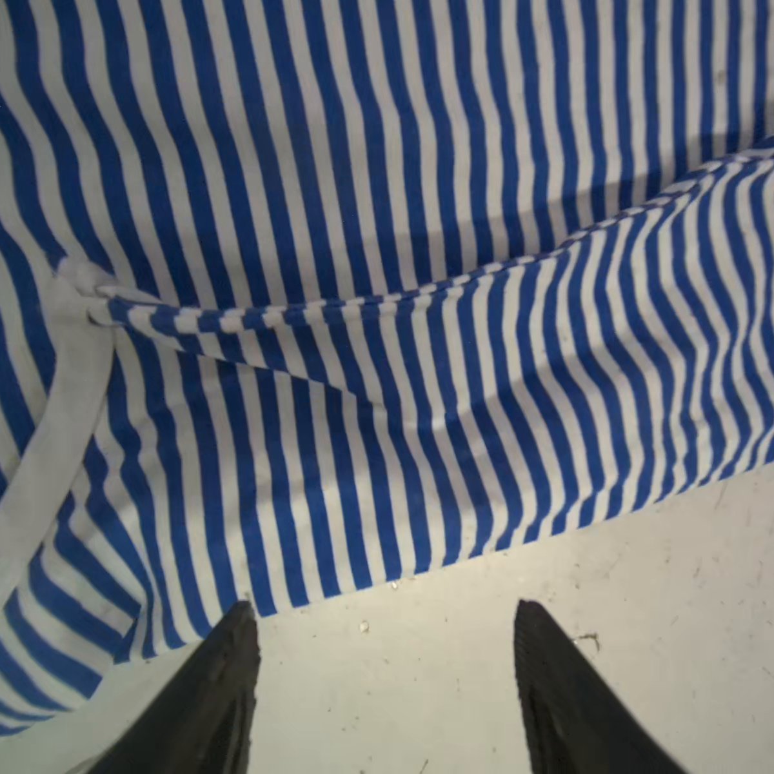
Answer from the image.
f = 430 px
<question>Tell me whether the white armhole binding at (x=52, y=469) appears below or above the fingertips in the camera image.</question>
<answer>Above</answer>
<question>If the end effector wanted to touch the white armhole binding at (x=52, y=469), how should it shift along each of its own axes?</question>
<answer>Left: 3.8 inches, then up: 0.5 inches, then forward: 1.5 inches</answer>
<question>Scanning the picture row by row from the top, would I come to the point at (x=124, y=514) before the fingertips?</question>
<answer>Yes</answer>
